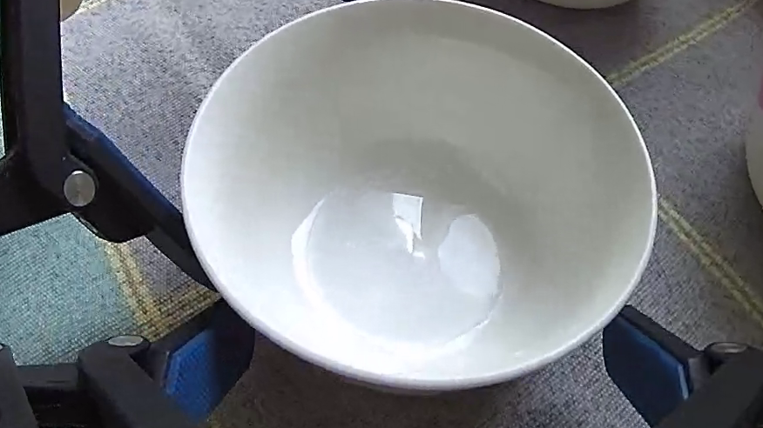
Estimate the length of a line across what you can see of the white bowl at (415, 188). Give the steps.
Real size ≈ 9.9 cm
Edges: (181, 193), (655, 193)
Size in the image = 655 - 181 = 474 px
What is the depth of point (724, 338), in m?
0.179
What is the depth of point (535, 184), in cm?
16.1
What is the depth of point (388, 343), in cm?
14.8
